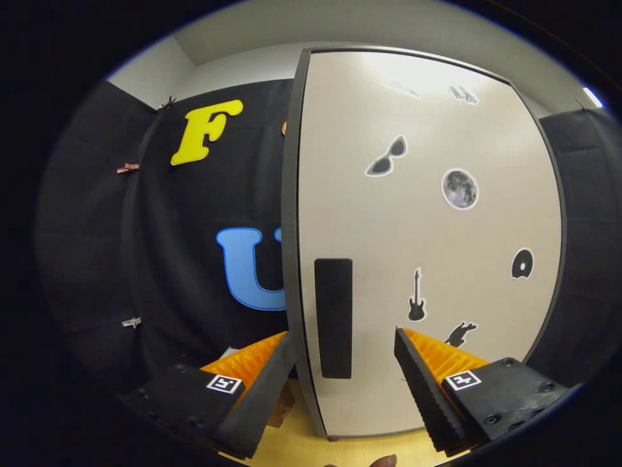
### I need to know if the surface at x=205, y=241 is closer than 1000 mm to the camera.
yes

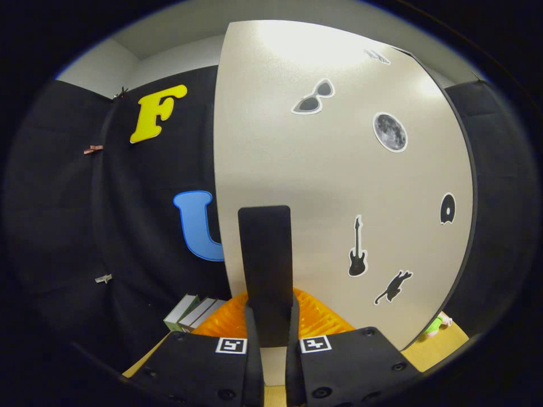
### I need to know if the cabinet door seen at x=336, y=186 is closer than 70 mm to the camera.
no

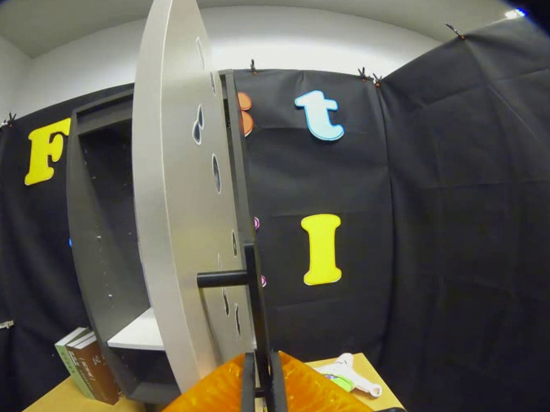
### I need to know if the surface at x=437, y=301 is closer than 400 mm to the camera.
no

